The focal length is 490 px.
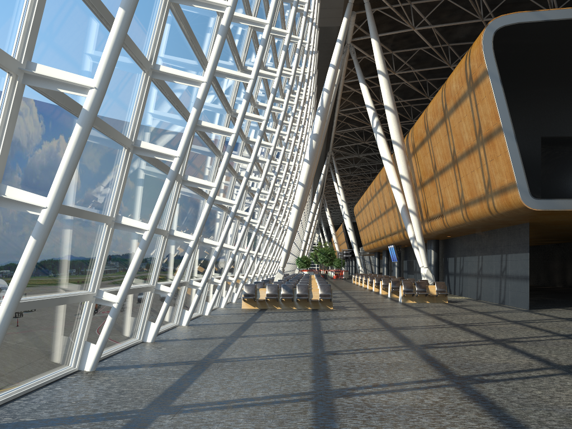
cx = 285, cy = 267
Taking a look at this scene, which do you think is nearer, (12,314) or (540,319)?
(12,314)

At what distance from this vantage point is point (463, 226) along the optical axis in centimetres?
1945

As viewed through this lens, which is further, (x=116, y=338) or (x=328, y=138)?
(x=328, y=138)

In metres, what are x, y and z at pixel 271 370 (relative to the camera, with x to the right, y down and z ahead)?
(-0.21, 1.49, 7.12)

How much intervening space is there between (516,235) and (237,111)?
37.9ft

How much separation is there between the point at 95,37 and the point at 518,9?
33.9m

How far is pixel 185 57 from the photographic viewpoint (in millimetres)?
8428

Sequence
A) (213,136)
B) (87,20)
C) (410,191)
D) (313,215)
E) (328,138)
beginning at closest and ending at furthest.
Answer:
(87,20) → (213,136) → (410,191) → (328,138) → (313,215)

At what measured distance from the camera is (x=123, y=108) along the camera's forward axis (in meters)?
6.65

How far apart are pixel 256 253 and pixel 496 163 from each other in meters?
9.86

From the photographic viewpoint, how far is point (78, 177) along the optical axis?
593 cm

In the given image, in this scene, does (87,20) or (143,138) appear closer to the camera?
(87,20)

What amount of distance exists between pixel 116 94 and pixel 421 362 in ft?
19.3

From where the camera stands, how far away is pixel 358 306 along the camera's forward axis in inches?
722

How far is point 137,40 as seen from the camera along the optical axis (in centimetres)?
653

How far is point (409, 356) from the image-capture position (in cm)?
823

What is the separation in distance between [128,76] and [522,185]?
1108 centimetres

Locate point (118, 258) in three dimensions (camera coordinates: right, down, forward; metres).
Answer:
(-2.65, -0.15, 7.77)

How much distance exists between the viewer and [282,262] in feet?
82.9

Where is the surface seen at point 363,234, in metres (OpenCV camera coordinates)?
(7.96, -3.40, 50.64)

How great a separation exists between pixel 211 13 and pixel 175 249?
4.76m

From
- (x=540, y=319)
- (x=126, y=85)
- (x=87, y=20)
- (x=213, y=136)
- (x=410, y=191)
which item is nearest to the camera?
(x=87, y=20)

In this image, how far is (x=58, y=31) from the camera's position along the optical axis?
4835 mm
